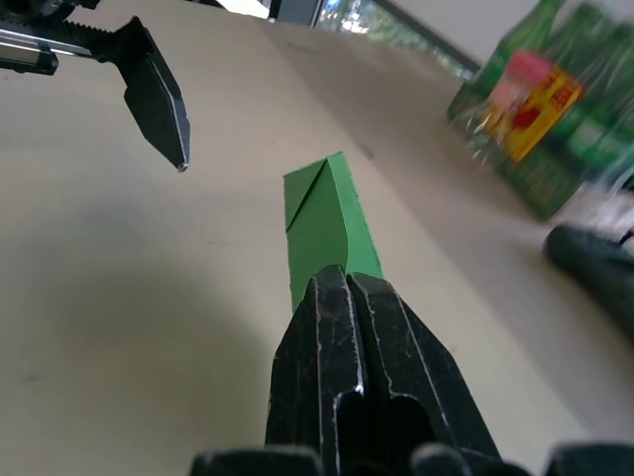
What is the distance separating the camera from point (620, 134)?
33.5cm

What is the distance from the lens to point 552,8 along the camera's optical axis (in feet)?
1.208

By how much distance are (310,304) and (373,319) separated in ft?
0.039

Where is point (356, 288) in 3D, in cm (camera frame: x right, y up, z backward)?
(0.8, -1.0, -8.1)

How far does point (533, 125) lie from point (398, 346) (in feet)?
1.275

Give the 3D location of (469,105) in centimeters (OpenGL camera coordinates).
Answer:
(17.2, 15.0, -44.4)

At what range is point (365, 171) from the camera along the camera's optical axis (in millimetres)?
325

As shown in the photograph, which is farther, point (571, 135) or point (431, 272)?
point (571, 135)

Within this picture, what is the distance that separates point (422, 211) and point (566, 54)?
0.203 metres

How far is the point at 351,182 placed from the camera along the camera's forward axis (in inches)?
5.47

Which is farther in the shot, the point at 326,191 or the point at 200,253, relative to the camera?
the point at 200,253

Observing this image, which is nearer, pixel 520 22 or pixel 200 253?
pixel 200 253

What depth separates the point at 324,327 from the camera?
67 millimetres

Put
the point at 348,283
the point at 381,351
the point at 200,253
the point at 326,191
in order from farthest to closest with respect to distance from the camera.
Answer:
1. the point at 200,253
2. the point at 326,191
3. the point at 348,283
4. the point at 381,351

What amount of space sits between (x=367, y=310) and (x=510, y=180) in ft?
1.271

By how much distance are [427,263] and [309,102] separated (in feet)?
0.686

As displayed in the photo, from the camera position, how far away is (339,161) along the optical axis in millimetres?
148

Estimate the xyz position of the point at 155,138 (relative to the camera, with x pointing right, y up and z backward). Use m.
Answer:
(-0.071, 0.044, -0.175)

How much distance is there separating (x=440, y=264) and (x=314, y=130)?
16.1 centimetres

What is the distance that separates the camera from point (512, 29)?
401 mm

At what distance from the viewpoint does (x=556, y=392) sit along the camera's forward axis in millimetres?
221

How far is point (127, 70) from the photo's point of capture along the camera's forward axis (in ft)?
0.583

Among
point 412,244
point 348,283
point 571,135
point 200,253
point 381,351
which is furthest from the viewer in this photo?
point 571,135
